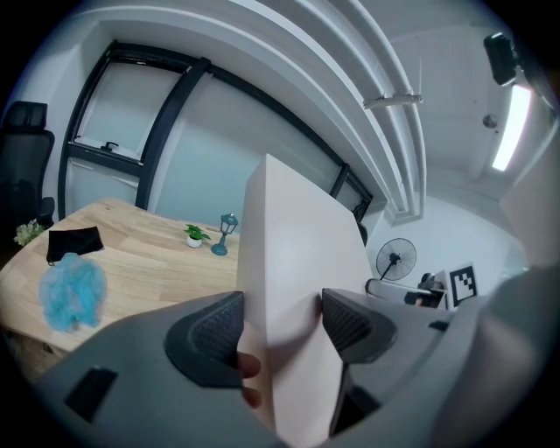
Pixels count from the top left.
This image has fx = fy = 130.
Question: If I'm looking through this camera, how far away is the point at (213, 259)?
Answer: 49.4 centimeters.

Question: please estimate depth for the point at (226, 233)
Answer: 52.6 centimeters.

Question: Which has the larger distance to the camera, the point at (177, 161) or the point at (275, 284)?
Answer: The point at (177, 161).

Question: The point at (227, 106) closer than 30 centimeters to the lens?
Answer: Nope.

Question: The point at (313, 177) is it farther from camera than the point at (205, 141)?
Answer: Yep.

